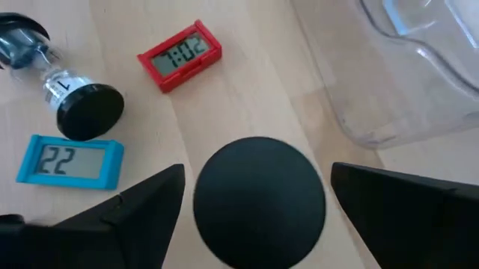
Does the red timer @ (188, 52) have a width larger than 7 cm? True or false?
False.

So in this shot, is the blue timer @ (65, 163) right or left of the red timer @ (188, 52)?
Left.

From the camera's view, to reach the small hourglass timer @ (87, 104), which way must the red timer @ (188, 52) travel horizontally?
Left.

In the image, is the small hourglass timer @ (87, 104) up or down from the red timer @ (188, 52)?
Down.

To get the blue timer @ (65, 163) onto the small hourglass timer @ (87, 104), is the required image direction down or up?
Up.

